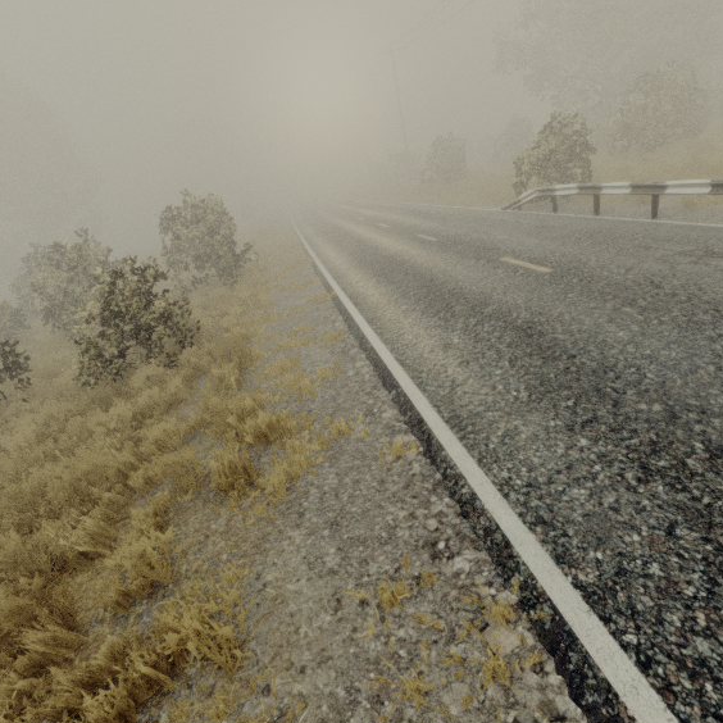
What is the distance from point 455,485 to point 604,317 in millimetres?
3534

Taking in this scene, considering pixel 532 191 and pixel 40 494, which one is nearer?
pixel 40 494

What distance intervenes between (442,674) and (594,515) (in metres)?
1.56

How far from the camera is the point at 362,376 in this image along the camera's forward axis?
6462 millimetres

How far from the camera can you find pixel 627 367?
14.8 feet

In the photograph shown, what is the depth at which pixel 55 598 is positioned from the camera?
150 inches

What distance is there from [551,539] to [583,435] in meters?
1.21

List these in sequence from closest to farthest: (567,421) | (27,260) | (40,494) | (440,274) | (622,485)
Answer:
(622,485) → (567,421) → (40,494) → (440,274) → (27,260)

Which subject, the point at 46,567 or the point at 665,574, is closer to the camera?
the point at 665,574

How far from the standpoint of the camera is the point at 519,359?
5288mm

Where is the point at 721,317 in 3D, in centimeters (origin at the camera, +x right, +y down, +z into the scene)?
(426, -52, 490)

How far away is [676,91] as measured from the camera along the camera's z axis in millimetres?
18601

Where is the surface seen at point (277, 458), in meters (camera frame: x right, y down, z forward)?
(-1.04, 1.20, 5.07)

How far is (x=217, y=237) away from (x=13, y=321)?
8190 millimetres

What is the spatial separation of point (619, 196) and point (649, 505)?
13.4m

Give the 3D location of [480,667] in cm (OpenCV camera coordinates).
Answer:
(74, 190, 252)

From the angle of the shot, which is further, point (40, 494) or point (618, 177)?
point (618, 177)

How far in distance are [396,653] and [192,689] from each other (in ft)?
4.80

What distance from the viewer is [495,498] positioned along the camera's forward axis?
3.48 metres

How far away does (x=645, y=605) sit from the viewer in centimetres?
244

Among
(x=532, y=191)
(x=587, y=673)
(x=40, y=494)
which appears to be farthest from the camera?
(x=532, y=191)

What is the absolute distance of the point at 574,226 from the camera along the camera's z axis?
10664 millimetres

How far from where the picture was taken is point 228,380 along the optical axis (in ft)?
23.9
